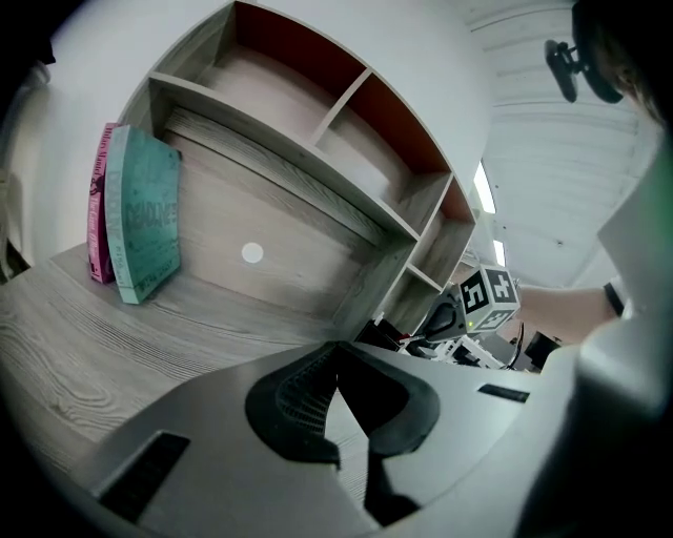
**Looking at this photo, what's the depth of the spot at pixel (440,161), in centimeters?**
The spot at pixel (440,161) sits about 31.0 centimeters away.

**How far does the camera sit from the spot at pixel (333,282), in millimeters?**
Depth: 456 millimeters.

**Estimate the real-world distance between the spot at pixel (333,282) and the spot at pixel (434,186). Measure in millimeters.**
approx 384 millimeters

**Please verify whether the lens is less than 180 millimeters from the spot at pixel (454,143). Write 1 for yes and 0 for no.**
0

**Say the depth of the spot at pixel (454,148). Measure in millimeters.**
I'd estimate 448 millimeters.

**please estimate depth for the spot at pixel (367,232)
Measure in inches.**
The depth is 16.8 inches.

